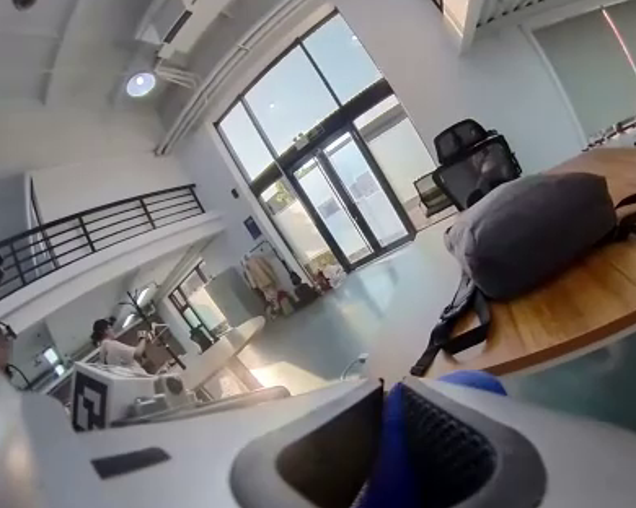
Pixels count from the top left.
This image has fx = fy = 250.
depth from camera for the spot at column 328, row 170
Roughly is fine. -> I'd estimate 186 in.
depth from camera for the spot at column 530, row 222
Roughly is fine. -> I'd estimate 12 in.
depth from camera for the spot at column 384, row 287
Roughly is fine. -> I'd estimate 130 in.
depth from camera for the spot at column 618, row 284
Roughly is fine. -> I'd estimate 7 in.
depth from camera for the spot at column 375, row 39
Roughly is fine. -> I'd estimate 128 in.
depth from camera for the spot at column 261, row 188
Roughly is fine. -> I'd estimate 217 in.
